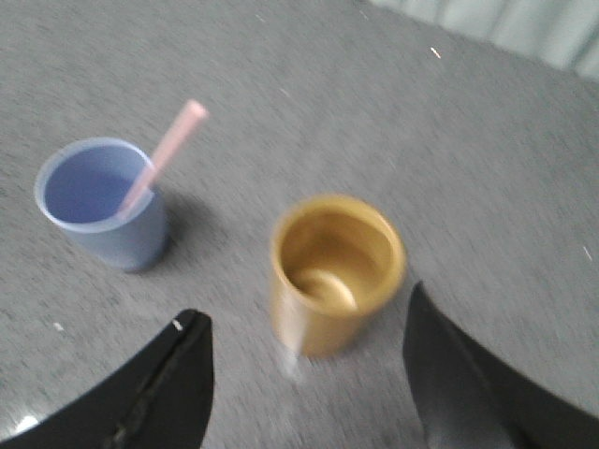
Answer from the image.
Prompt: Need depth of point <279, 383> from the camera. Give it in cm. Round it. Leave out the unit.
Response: 37

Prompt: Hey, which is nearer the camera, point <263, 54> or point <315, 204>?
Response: point <315, 204>

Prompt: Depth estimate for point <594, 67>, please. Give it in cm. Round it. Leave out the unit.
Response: 56

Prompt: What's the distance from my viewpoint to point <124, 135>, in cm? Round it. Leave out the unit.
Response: 48

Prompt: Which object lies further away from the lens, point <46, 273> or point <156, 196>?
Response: point <46, 273>

